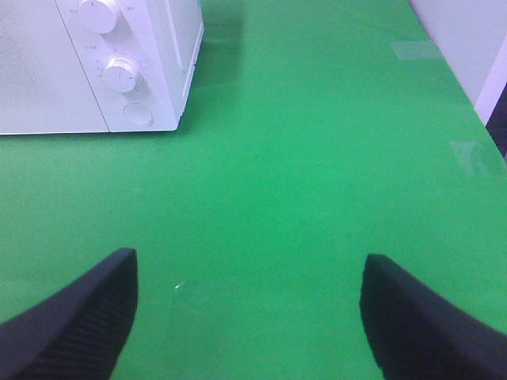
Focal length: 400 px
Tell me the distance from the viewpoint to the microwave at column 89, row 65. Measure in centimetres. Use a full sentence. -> Looking through the camera, the microwave at column 89, row 65 is about 45.0 cm away.
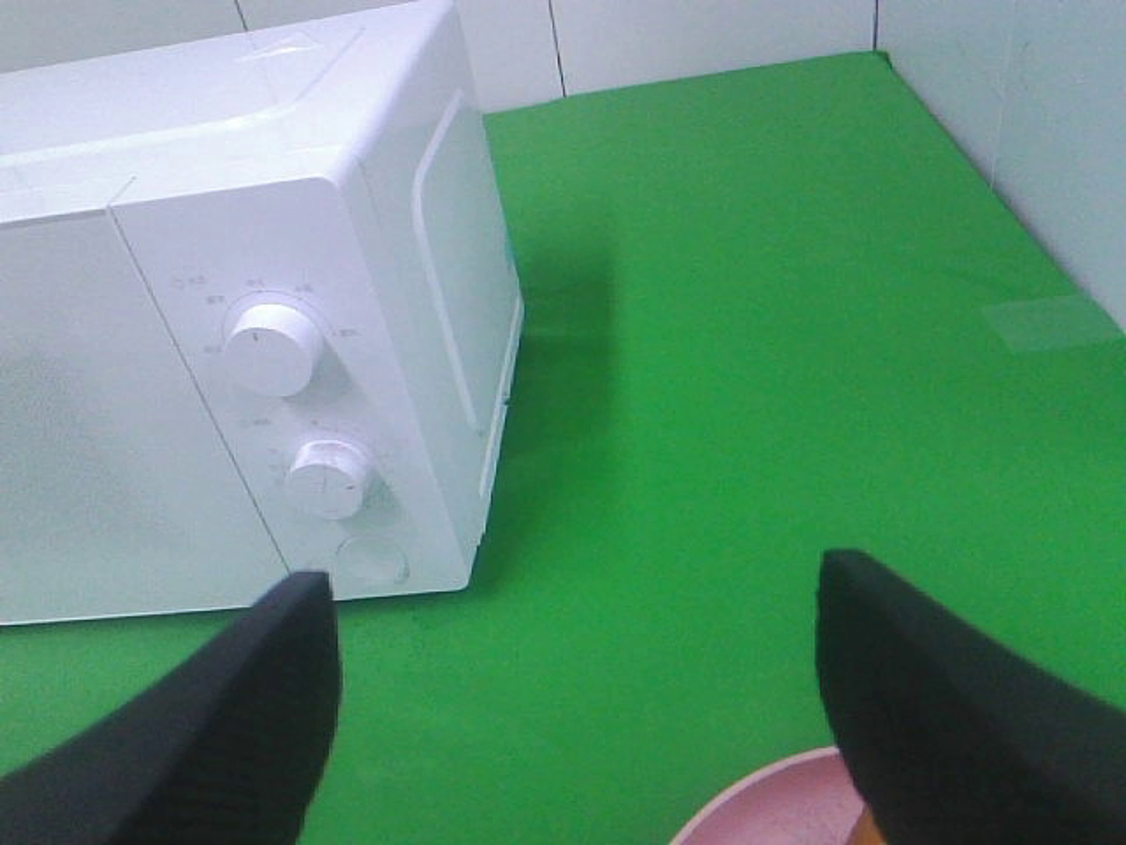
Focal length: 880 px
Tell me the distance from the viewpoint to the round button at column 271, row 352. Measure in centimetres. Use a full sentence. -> Looking through the camera, the round button at column 271, row 352 is about 35.9 cm away.
